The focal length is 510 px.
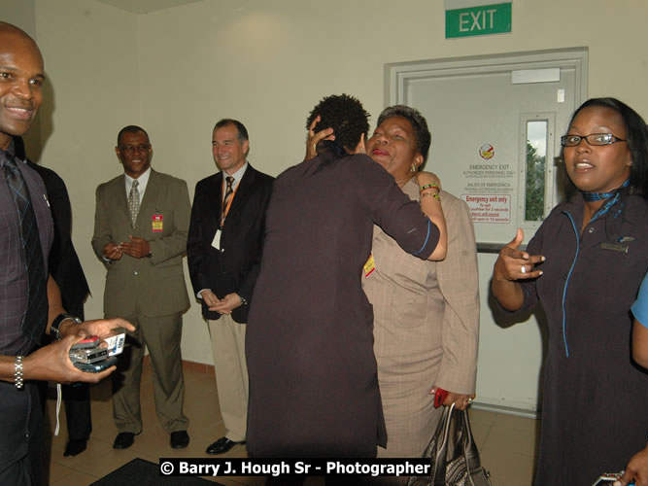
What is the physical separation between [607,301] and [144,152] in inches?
131

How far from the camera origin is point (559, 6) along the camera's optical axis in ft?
11.6

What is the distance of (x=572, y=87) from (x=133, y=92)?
3.99 m

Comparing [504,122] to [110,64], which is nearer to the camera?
[504,122]

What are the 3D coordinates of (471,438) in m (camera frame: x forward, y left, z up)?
(1.98, -0.57, -0.76)

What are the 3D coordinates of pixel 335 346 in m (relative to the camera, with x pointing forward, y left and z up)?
(1.63, -0.04, -0.33)

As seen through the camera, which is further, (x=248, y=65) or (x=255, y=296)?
(x=248, y=65)

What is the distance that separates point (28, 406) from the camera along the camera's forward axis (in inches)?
57.6

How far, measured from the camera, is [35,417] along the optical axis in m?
1.53

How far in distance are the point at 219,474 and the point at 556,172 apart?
3142 mm

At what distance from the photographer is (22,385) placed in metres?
1.39

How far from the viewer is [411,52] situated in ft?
13.2

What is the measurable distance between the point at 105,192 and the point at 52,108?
1.06 m

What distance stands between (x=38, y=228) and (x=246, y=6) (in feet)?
12.1

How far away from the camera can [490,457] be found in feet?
11.1

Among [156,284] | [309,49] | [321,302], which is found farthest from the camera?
[309,49]

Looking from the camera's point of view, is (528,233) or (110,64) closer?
(528,233)

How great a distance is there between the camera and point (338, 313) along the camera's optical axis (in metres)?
1.63

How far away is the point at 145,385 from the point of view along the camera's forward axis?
4662 mm

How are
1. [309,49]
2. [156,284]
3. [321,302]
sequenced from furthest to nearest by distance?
1. [309,49]
2. [156,284]
3. [321,302]

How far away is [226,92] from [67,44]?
140 cm

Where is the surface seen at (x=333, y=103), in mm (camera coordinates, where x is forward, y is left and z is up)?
(1892, -36, 518)

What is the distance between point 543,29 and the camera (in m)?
3.60
